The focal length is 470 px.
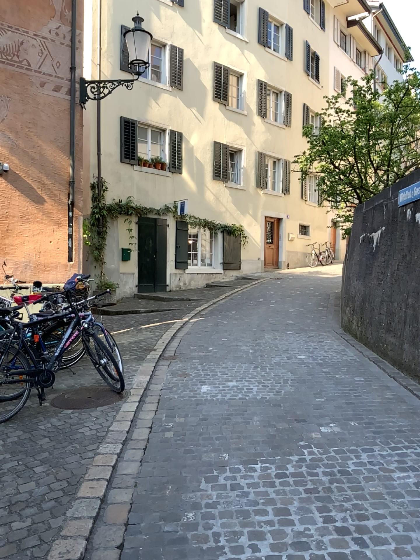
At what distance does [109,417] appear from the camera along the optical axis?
12.9 ft

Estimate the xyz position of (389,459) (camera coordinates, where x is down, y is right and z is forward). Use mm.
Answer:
(1222, 1205, 3152)

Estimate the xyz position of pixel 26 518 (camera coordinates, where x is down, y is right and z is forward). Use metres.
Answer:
(1.26, -0.97, 2.45)

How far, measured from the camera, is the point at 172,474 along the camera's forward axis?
297 cm

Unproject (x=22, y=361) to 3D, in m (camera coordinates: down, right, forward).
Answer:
(0.75, -1.71, 4.23)

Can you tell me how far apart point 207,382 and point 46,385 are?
1.62 metres

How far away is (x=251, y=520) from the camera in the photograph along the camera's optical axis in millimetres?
2451

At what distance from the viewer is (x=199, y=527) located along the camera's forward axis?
2.40 metres

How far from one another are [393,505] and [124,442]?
6.16ft

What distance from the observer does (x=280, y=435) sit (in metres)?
3.58

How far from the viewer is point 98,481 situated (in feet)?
9.33

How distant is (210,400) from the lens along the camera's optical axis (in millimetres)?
4391

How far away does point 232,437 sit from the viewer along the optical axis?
354cm

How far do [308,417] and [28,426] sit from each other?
2.32 m

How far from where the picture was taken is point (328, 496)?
2680mm
